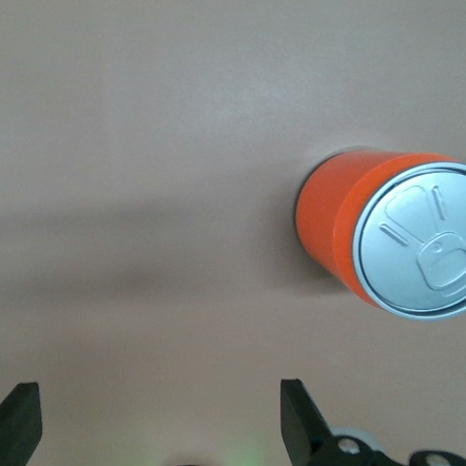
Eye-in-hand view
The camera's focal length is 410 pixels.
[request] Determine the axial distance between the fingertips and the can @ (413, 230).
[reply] Looks like 0.251 meters.
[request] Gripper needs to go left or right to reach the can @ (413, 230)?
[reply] right
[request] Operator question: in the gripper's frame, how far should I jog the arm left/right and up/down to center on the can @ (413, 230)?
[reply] Move the gripper 0.242 meters to the right and 0.038 meters up.
